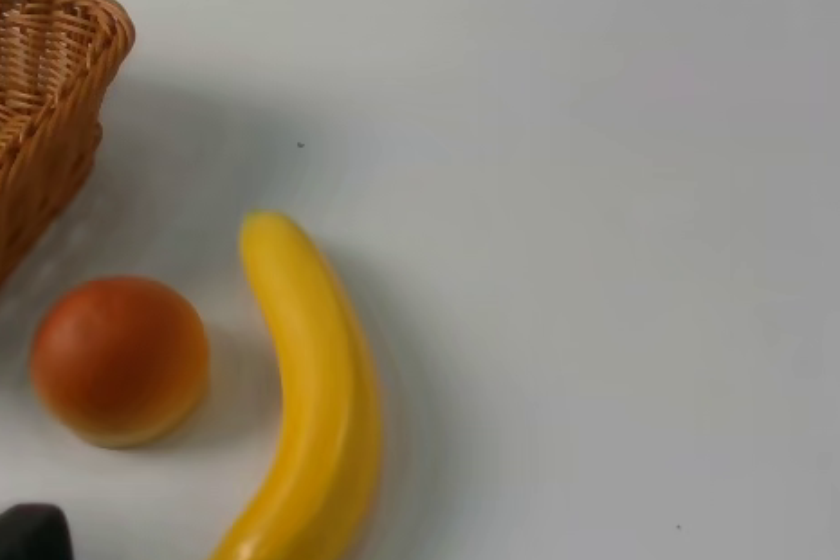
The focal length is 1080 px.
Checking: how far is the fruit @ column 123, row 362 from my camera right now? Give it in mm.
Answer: 403 millimeters from the camera.
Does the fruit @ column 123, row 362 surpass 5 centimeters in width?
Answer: Yes.
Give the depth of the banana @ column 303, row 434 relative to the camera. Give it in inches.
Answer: It's roughly 15.2 inches from the lens.
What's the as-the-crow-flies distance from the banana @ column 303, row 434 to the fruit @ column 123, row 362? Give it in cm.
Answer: 7.5 centimeters or so.
